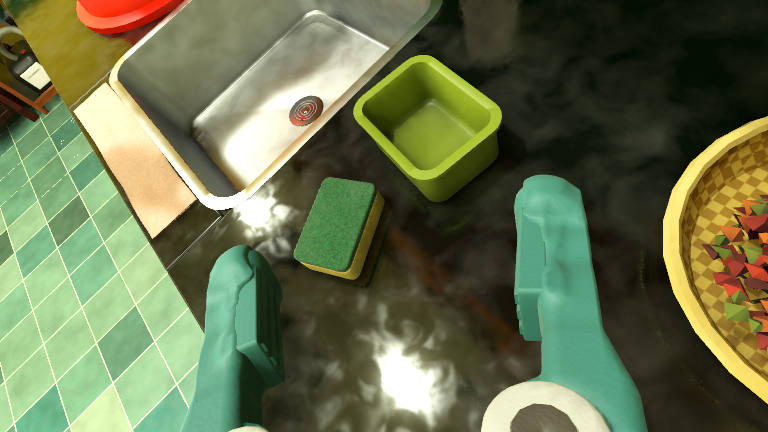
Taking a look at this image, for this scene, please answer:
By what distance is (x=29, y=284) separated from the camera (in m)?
1.82

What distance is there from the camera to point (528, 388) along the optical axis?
64mm

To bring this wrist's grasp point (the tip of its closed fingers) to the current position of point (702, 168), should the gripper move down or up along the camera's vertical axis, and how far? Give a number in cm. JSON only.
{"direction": "up", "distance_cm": 4.2}

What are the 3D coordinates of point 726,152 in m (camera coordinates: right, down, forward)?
(0.256, -0.047, 0.306)

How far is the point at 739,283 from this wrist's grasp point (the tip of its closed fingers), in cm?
24.0

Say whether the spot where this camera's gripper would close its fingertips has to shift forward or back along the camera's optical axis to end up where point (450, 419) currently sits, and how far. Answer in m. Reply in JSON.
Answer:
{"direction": "forward", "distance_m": 0.192}

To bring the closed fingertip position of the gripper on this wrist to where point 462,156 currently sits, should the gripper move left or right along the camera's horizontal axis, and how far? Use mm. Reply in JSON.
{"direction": "right", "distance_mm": 64}

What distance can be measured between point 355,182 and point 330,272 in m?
0.09

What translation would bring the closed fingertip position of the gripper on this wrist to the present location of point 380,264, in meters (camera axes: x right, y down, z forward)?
(-0.005, 0.039, 0.265)

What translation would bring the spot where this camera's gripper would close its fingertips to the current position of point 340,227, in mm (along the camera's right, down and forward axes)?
(-42, 3, 258)

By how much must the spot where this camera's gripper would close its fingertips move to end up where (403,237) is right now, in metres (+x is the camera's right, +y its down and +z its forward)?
(0.017, 0.013, 0.270)

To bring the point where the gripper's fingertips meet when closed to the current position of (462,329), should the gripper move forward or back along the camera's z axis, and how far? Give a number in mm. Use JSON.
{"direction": "forward", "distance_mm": 217}

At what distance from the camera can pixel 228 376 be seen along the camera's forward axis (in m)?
0.09

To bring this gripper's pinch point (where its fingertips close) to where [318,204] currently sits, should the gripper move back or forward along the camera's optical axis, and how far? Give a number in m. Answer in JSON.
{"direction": "forward", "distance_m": 0.277}

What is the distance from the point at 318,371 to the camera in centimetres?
36.3

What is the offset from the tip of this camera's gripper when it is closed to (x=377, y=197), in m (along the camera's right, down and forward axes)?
(-0.008, -0.025, 0.272)

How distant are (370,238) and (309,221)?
2.41 inches

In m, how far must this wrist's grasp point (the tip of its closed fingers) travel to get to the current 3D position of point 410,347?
0.25

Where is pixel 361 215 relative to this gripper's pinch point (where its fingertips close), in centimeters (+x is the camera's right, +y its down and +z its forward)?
(-2.3, -0.8, 25.7)

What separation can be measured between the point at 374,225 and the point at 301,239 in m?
0.07
